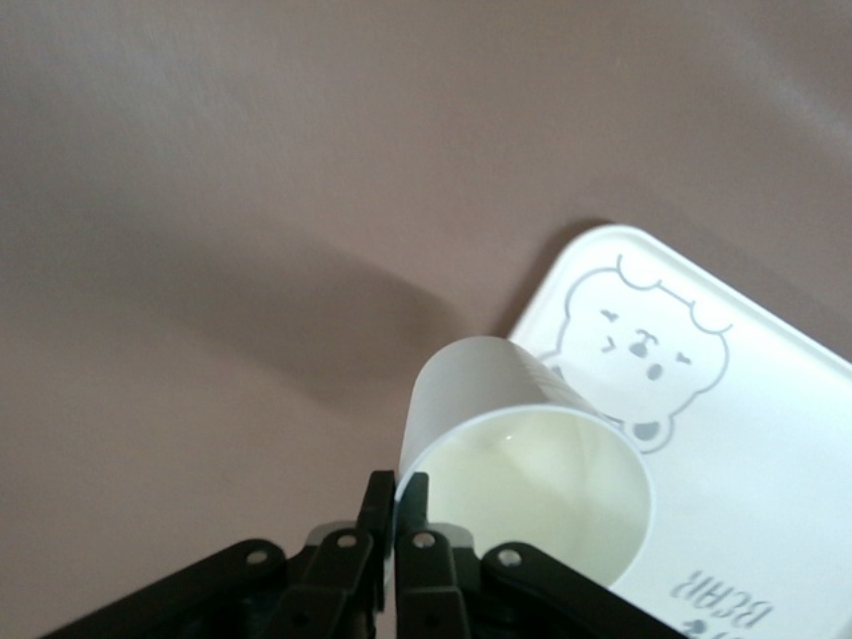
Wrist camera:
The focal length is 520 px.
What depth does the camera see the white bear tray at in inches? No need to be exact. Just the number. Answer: 12
